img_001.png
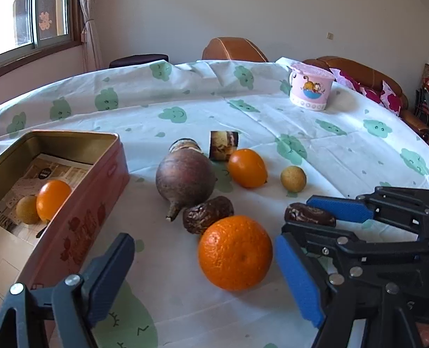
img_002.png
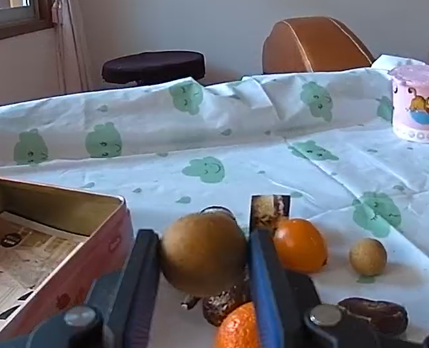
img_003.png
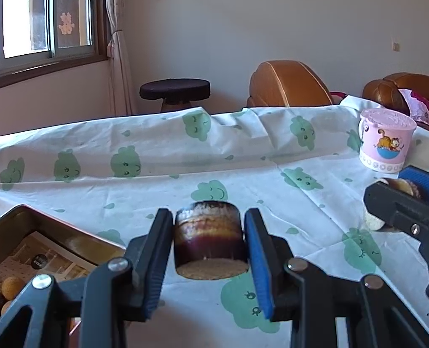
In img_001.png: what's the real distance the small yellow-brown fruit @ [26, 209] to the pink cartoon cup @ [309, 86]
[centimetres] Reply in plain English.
They're about 48.4 cm apart.
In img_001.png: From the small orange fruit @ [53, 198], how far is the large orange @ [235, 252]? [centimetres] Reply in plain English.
Roughly 14.4 cm.
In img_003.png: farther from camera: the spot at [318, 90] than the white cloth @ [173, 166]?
yes
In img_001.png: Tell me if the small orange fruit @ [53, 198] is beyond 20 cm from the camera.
no
